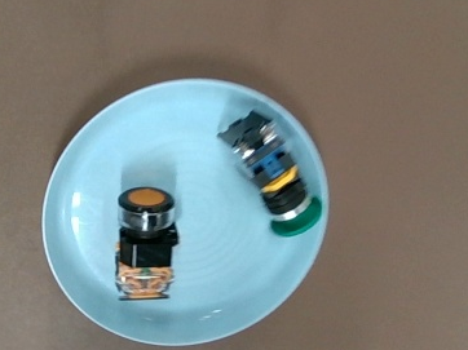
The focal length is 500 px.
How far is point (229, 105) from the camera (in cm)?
31.4
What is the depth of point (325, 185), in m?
0.331
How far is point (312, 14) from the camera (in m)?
0.312
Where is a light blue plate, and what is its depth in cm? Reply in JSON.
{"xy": [153, 138], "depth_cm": 31.5}
